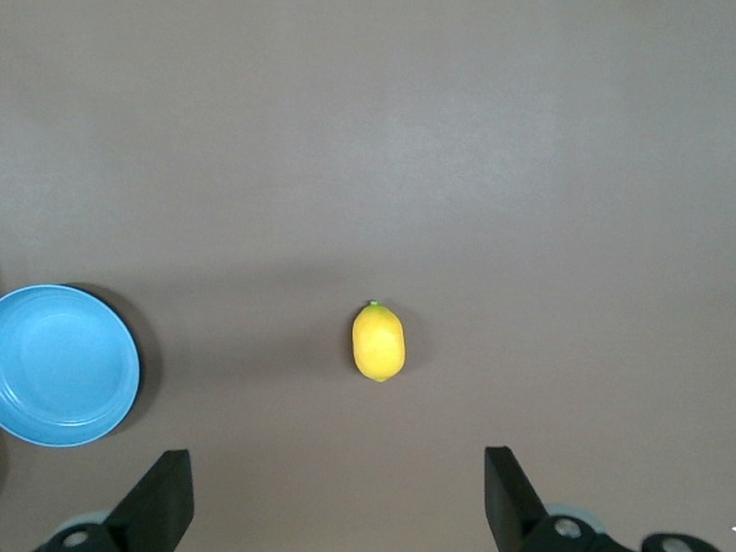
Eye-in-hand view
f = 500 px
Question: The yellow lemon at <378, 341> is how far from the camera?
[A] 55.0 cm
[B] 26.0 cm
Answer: A

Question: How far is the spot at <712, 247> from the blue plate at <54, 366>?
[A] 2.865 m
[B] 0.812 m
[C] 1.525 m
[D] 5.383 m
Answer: B

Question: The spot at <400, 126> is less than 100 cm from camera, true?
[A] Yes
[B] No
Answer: A

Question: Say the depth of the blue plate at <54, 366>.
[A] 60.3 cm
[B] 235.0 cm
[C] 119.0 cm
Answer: A

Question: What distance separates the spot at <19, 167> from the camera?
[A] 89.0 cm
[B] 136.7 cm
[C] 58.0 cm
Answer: C

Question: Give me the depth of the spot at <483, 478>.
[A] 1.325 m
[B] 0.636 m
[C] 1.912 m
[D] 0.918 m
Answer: B

